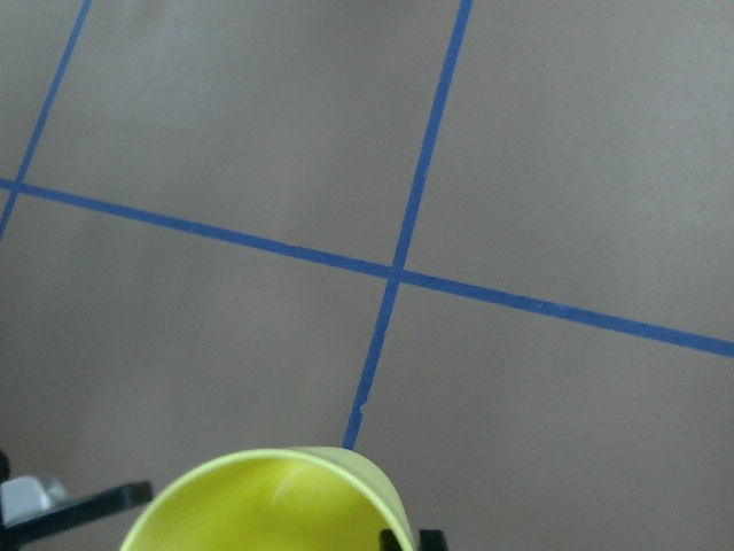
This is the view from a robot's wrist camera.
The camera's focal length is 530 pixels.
Which sits in front relative to the camera, the point at (263, 470) or the point at (685, 125)? Return JSON.
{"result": "point at (263, 470)"}
How far is the point at (705, 103) from where the picture was taken? In centimeters, please. Return JSON.
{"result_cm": 38.4}
How far off is the point at (281, 53) from whoever took this picture? In centimeters, please. Return JSON.
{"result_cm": 47.9}
Could you estimate how far the point at (520, 134) is from the camera? In centimeters, please. Return JSON.
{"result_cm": 41.2}
If I'm looking through this camera, how far away is the point at (498, 248)? In centimeters, please. Return JSON.
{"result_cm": 39.8}
Work out how far the point at (520, 134) is from the point at (705, 103). In centimeters, please. Return JSON.
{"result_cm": 13.2}
How far is the point at (685, 125) from the point at (498, 248)? In centimeters, please. Return JSON.
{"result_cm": 16.1}
how far is the point at (634, 361) from the point at (263, 470) in real life
In centimeters, please. Return JSON.
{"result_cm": 27.5}
